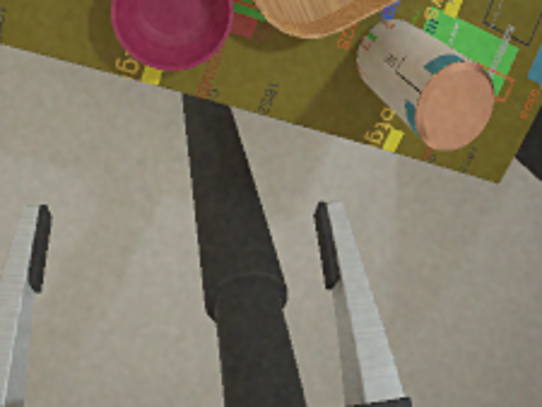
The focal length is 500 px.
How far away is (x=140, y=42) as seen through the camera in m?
0.36

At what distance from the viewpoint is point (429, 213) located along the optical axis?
1.44 m

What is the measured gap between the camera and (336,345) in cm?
170.4

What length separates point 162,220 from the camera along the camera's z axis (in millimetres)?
1265

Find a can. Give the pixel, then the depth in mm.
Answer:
[427, 83], 313 mm

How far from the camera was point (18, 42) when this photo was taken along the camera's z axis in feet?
1.15

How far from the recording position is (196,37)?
0.37 metres

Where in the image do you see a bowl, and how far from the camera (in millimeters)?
(172,10), 360 millimeters

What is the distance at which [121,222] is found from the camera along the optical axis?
1.25 metres

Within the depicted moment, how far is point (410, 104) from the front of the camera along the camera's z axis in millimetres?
330
